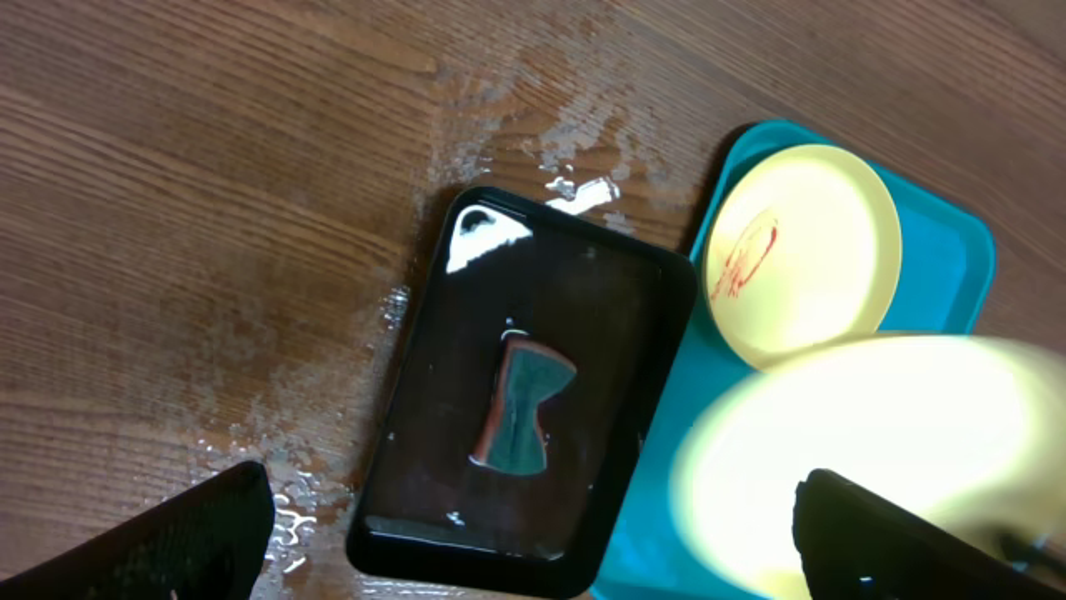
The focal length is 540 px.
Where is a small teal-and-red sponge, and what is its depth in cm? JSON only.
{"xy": [525, 400], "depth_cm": 40.6}
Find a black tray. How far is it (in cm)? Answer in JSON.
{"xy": [418, 485], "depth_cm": 39.6}
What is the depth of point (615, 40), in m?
0.39
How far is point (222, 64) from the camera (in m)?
0.33
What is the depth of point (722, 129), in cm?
41.8
